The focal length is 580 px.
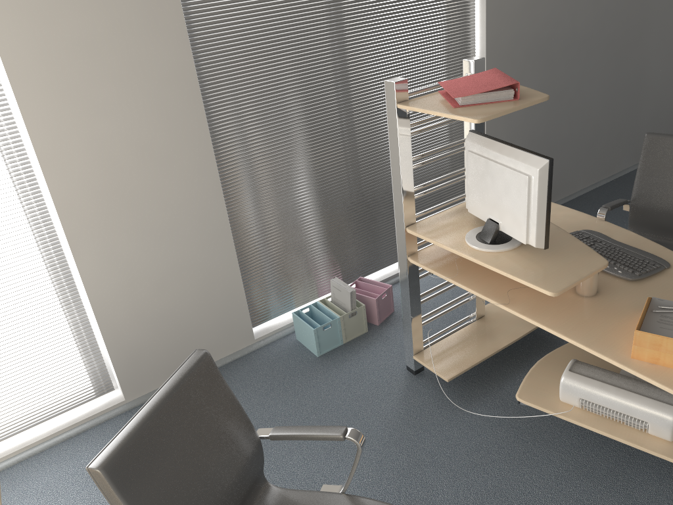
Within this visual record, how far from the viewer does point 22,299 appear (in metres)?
2.77

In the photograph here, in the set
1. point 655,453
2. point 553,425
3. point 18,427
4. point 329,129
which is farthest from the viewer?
point 329,129

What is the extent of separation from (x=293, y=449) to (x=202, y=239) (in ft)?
3.89

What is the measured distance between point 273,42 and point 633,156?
3776 mm

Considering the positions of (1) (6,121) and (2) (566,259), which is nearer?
(2) (566,259)

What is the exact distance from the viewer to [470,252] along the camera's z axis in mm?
2456

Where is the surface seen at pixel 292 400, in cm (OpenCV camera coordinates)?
(-23, 79, 309)

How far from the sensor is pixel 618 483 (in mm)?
2407

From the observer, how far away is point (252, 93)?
3098mm

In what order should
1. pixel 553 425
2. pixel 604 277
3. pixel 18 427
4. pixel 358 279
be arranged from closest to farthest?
pixel 604 277 → pixel 553 425 → pixel 18 427 → pixel 358 279

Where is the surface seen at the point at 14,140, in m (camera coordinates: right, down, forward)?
(-1.41, -0.49, 2.55)

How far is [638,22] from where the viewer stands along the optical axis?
4703 mm

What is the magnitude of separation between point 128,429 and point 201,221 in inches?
67.4

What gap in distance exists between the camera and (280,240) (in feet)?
11.5

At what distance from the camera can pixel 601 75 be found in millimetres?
4653

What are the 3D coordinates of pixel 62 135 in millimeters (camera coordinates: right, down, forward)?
(-1211, -519, 2579)

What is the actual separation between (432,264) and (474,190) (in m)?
0.40

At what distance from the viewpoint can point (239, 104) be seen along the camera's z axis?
3077mm

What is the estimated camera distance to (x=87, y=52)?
2.53m

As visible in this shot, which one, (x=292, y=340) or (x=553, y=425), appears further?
(x=292, y=340)

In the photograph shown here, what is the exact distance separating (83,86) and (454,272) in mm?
1842

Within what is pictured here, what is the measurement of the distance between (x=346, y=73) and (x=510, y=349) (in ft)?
6.02

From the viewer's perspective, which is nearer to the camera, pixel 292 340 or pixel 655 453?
pixel 655 453
